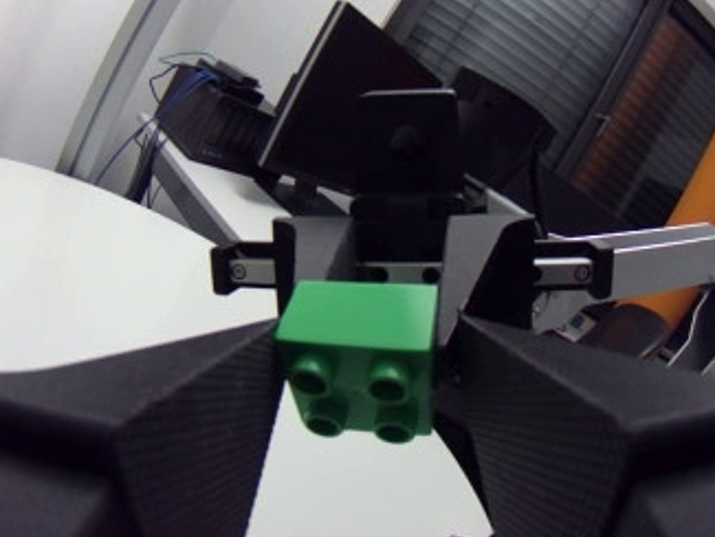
**Tell me the distance between the camera and pixel <234, 362>. [inches]**
3 inches

**Report the depth value at pixel <212, 23>. [inches]**
72 inches

**Which is nearest the camera out of pixel <366, 214> and pixel <623, 27>?**
pixel <366, 214>

**Report the depth value at pixel <427, 410>. [inches]**
4 inches

**Work out how far pixel <36, 106> is from the camera's viewpoint. [inches]**
35 inches

**Compute the depth of pixel <137, 326> in camera coordinates. [inches]**
22 inches

